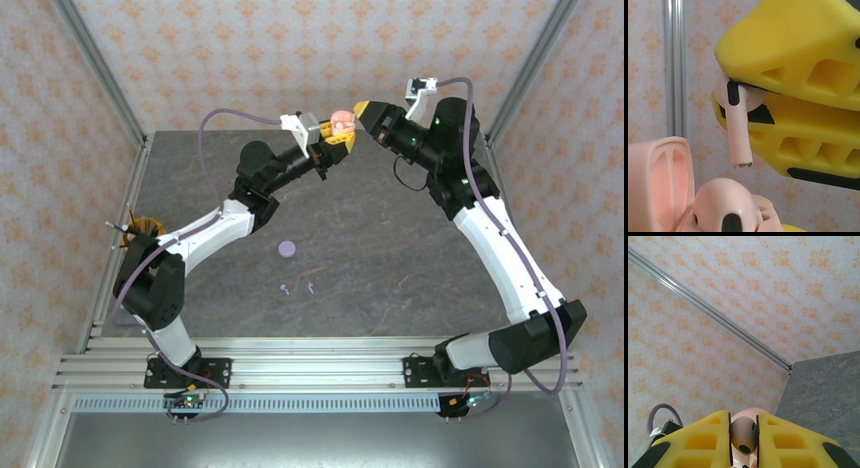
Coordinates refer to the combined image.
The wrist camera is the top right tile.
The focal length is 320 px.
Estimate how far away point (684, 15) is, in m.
0.715
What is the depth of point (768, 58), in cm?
8.2
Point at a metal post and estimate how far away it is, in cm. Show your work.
Location: (672, 34)
Opposite edges: (664, 33), (684, 32)
Apparent span = √((684 − 664)² + (33 − 32)²) = 20 px
Actual span ≈ 4.3 cm
Distance = focal length × actual span / apparent span = 320 × 4.3 / 20 = 68.8 cm
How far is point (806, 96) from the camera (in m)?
0.090
